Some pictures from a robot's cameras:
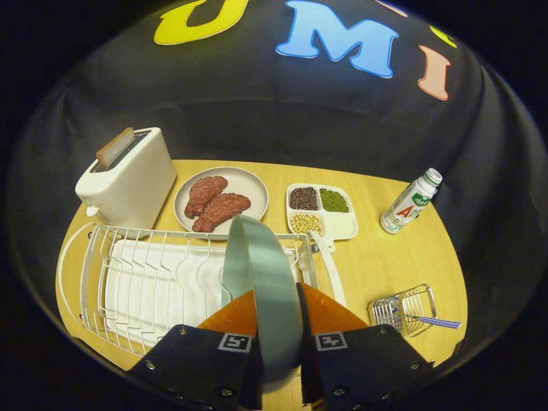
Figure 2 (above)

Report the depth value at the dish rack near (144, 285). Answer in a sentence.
In camera coordinates, the dish rack near (144, 285) has a depth of 0.243 metres.
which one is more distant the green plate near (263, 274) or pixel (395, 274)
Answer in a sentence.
Given the green plate near (263, 274) and pixel (395, 274), the farther one from the lens is pixel (395, 274).
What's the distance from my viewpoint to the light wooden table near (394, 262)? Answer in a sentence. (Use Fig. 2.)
The light wooden table near (394, 262) has a depth from the camera of 0.333 metres.
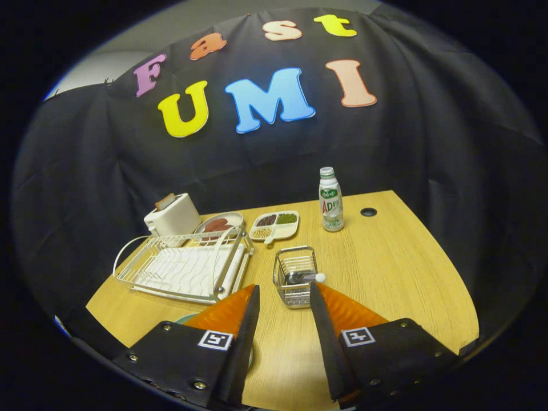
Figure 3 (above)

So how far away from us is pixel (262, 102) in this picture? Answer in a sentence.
Seen from the camera, pixel (262, 102) lies at a depth of 0.686 metres.
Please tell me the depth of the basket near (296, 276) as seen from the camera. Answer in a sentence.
The camera's distance to the basket near (296, 276) comes out to 0.361 metres.
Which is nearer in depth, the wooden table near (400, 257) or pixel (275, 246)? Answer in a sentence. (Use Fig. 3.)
Looking at the wooden table near (400, 257) and pixel (275, 246), the camera sits closer to the wooden table near (400, 257).
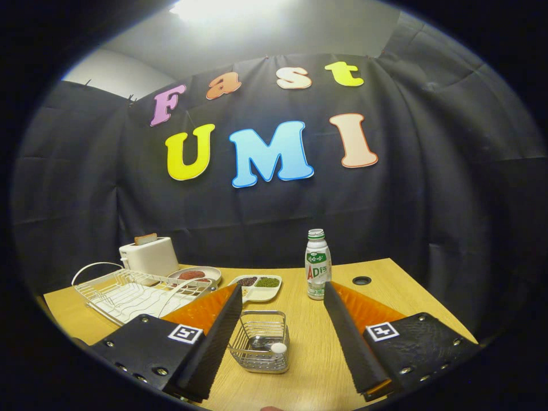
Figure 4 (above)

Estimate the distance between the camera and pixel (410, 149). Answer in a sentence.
Seen from the camera, pixel (410, 149) lies at a depth of 0.637 metres.
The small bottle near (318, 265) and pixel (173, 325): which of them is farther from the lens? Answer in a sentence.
Of the small bottle near (318, 265) and pixel (173, 325), the camera is farther from the small bottle near (318, 265).
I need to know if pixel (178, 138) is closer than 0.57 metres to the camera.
Nope.
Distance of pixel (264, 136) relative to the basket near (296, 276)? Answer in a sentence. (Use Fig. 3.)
The segment joining the basket near (296, 276) and pixel (264, 136) has a length of 0.652 metres.
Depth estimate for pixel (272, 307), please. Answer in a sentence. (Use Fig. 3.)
Pixel (272, 307) is at a depth of 0.317 metres.
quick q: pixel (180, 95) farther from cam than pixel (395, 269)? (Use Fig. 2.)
Yep.
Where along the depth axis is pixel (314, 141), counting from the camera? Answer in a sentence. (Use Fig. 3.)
The z-distance from the camera to pixel (314, 141) is 0.739 metres.
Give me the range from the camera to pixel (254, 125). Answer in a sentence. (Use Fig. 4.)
In camera coordinates, pixel (254, 125) has a depth of 0.787 metres.
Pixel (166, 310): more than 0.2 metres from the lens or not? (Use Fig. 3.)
Yep.
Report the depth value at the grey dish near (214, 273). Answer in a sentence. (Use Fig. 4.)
The distance between the lens and the grey dish near (214, 273) is 0.598 metres.
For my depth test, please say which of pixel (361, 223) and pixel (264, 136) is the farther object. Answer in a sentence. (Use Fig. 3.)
Given pixel (361, 223) and pixel (264, 136), the farther one from the lens is pixel (264, 136).
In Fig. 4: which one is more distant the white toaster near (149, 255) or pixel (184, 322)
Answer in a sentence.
Between the white toaster near (149, 255) and pixel (184, 322), the object deeper in the scene is the white toaster near (149, 255).
